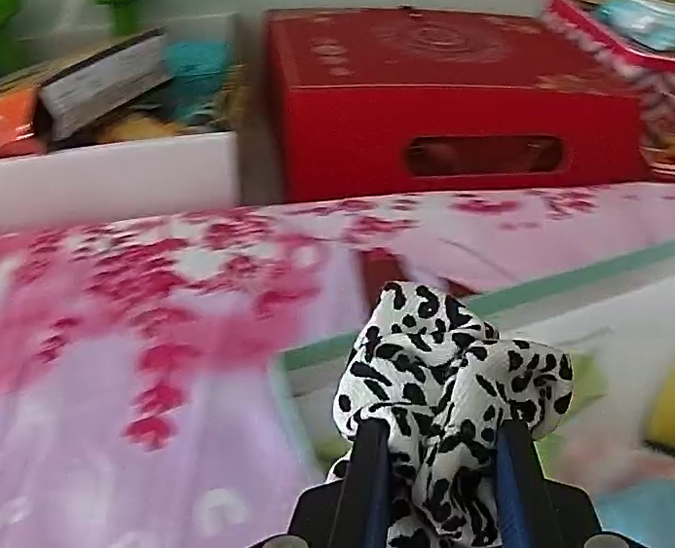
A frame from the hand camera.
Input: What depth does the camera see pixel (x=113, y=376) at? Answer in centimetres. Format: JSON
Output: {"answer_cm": 27.9}
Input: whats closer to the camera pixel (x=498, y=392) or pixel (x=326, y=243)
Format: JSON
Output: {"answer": "pixel (x=498, y=392)"}
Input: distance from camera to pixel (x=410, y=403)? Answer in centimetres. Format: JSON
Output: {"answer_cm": 12.6}
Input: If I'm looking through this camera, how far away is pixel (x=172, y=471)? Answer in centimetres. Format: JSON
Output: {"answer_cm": 24.0}
